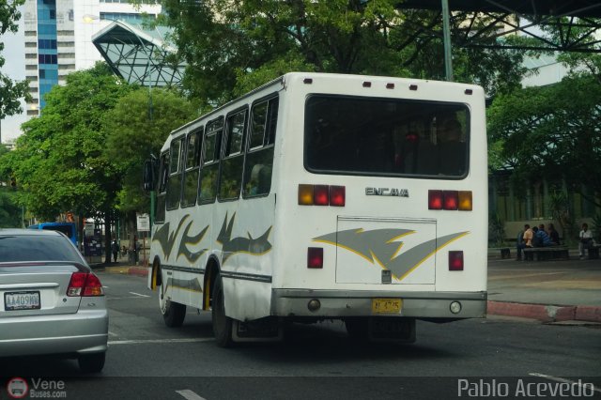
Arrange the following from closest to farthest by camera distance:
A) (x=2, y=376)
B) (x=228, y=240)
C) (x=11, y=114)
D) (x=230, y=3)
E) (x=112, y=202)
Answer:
(x=2, y=376), (x=228, y=240), (x=230, y=3), (x=11, y=114), (x=112, y=202)

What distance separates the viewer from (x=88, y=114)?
59.5 metres

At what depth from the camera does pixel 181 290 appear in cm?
1494

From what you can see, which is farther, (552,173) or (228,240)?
(552,173)

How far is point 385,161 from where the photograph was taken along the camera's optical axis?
11406mm

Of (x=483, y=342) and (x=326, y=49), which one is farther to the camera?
(x=326, y=49)

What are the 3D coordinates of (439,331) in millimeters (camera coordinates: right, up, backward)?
(2104, -2004, -15141)

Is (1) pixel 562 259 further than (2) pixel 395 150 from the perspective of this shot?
Yes

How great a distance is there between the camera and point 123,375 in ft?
34.2

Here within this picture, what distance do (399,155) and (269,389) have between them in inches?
136

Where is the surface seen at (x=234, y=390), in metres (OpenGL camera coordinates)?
(-0.62, -1.77, -9.27)

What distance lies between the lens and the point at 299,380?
32.4 ft

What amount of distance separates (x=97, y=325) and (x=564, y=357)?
5451 millimetres

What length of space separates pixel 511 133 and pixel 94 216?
30370 mm

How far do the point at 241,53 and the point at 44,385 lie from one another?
74.0 ft

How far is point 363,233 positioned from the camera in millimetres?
11117

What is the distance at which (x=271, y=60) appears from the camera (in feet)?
98.7

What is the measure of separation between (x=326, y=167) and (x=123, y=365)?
10.5 ft

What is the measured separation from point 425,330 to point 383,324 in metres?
3.46

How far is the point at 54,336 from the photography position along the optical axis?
9445 millimetres

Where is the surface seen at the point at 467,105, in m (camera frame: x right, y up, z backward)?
(1.96, 1.11, -11.70)

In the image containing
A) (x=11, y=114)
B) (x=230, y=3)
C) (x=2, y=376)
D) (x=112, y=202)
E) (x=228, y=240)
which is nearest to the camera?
(x=2, y=376)

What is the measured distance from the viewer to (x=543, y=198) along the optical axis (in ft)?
191
